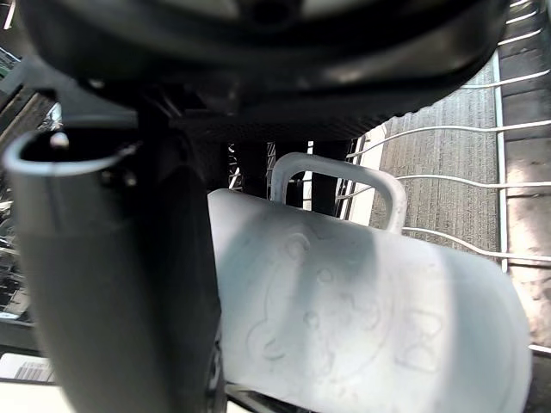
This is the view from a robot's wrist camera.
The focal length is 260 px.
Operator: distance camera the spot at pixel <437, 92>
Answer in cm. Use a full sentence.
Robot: In camera coordinates, the spot at pixel <437, 92> has a depth of 5.4 cm.
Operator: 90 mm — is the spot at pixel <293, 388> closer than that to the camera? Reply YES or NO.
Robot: YES.
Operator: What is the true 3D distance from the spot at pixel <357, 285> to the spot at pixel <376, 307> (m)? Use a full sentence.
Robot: The direct distance between the spot at pixel <357, 285> and the spot at pixel <376, 307> works out to 0.008 m.
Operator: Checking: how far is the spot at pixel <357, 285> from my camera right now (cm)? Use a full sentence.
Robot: In camera coordinates, the spot at pixel <357, 285> has a depth of 7.8 cm.
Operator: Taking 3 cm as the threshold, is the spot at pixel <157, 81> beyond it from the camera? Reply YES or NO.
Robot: YES.
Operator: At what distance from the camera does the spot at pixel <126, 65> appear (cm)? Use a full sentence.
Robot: In camera coordinates, the spot at pixel <126, 65> has a depth of 4.6 cm.
